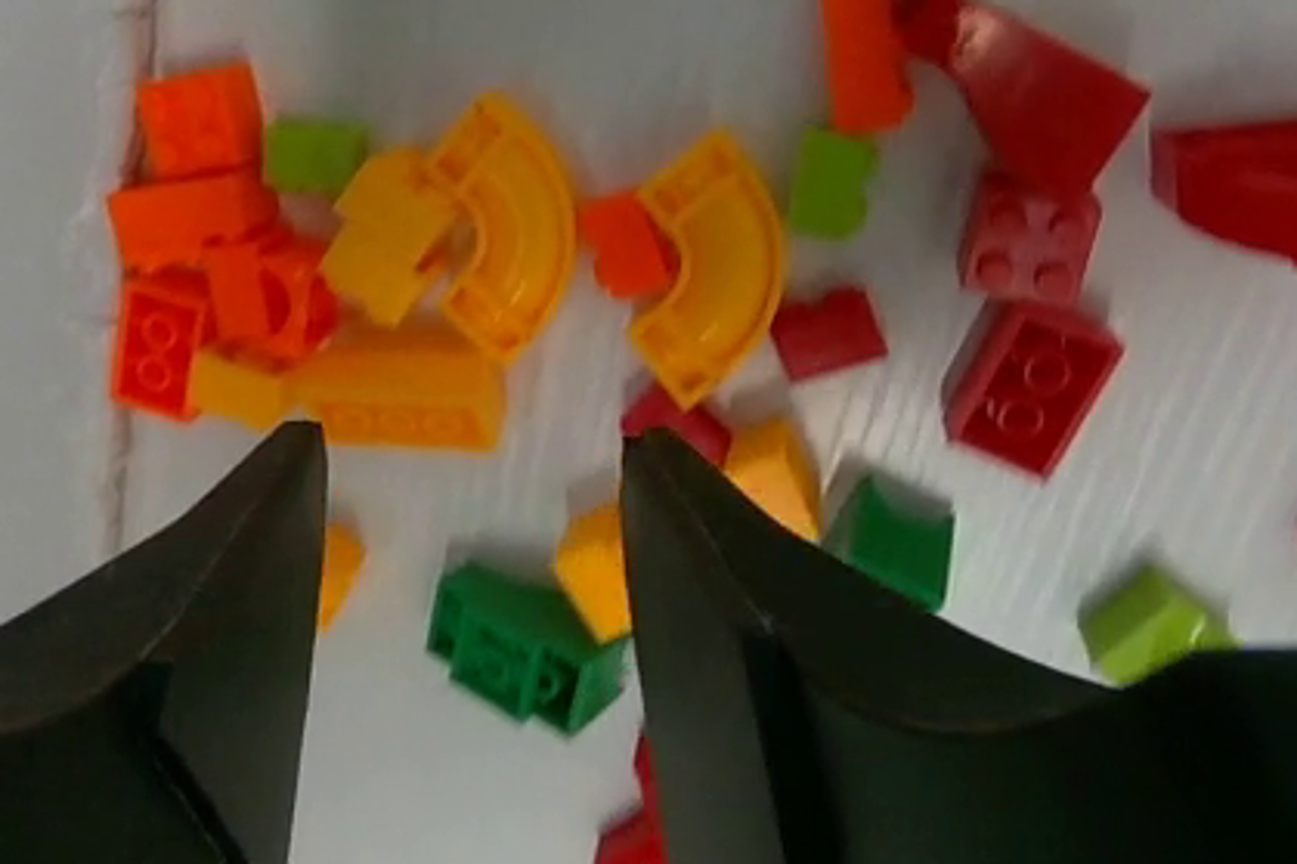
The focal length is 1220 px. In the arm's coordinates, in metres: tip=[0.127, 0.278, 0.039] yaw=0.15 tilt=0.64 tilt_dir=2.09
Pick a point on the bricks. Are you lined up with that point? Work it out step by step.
Bricks: at (503, 252)
Where the gripper would land, going straight down: (562, 322)
Error right in the picture ≈ -0.009 m
Error up in the picture ≈ 0.013 m
Picture right, in the arm's axes = (cos(yaw), sin(yaw)) = (cos(0.15), sin(0.15)) = (0.989, 0.149)
Picture up, in the arm's axes = (-sin(yaw), cos(yaw)) = (-0.149, 0.989)
Move = error right × picture right + error up × picture up = -0.009 × (0.989, 0.149) + 0.013 × (-0.149, 0.989) = (-0.011, 0.012) m
Goal = tip + move = (0.127, 0.278) + (-0.011, 0.012) = (0.116, 0.290) m
Distance to move = √((-0.011)² + 0.012²) = 0.016 m
Lined up (within 0.02 m)? 0.016 < 0.02, so yes
